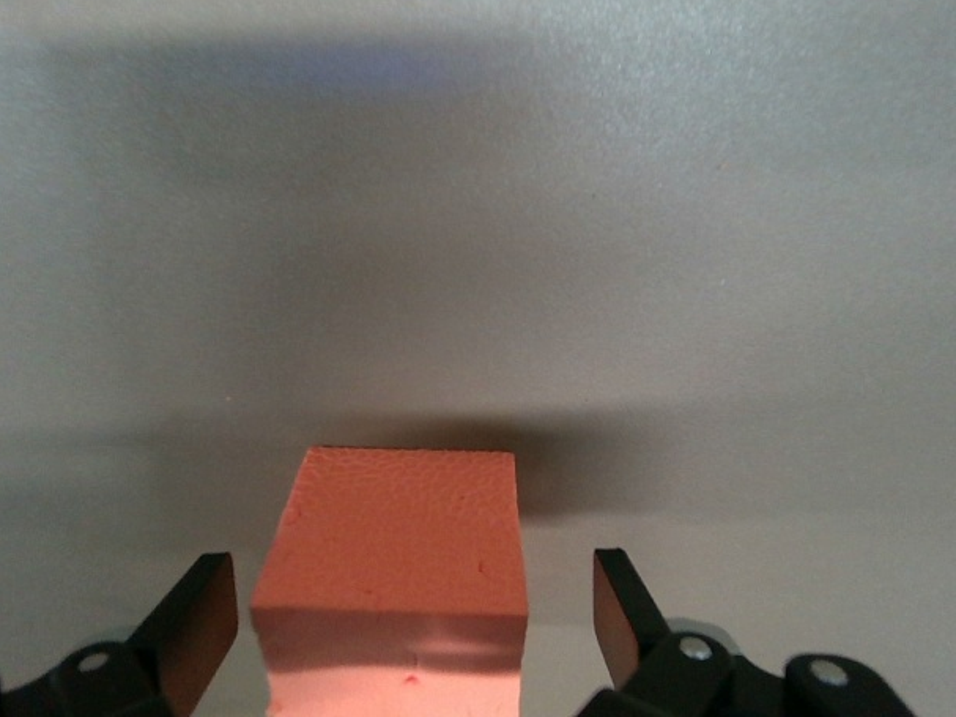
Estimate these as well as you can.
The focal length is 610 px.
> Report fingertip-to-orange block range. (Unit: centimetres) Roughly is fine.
4
